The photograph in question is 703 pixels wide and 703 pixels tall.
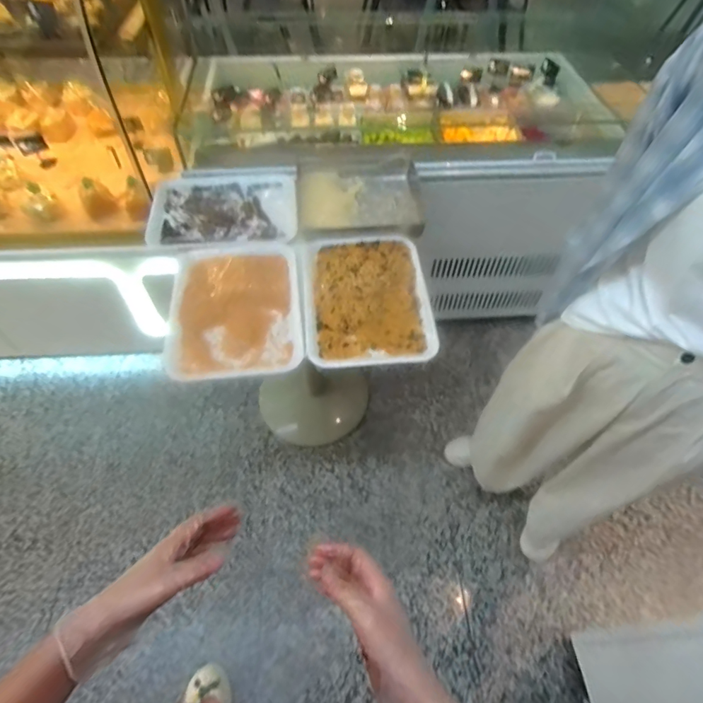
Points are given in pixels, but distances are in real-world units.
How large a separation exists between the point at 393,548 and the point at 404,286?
898 millimetres

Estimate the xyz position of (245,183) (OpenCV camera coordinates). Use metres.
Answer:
(-0.315, -0.501, 1.313)

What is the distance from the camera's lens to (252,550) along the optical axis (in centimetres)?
145.4

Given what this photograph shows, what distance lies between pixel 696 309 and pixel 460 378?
126.6 centimetres

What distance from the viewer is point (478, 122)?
5.641 ft

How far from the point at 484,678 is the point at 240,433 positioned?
111.4cm

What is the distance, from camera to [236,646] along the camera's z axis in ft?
4.29

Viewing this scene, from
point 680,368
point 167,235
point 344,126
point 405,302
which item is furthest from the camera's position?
point 344,126

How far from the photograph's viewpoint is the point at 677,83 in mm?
560

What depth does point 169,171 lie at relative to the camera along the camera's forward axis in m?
1.65

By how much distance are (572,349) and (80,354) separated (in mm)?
1915

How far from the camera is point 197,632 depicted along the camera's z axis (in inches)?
52.37

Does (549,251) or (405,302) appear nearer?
(405,302)

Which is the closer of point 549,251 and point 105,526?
point 105,526

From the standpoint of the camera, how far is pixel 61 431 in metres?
1.77

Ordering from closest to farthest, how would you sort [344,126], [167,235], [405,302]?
[405,302] < [167,235] < [344,126]

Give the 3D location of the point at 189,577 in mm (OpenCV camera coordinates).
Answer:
(-162, 226, 440)

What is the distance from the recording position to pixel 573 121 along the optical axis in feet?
5.89

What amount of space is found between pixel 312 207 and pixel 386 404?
855mm

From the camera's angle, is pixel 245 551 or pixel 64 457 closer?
pixel 245 551

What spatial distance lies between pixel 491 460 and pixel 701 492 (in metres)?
0.95

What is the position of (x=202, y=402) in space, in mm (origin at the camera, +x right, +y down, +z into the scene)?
(-596, 205, 1762)

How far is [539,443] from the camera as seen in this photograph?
1.09m
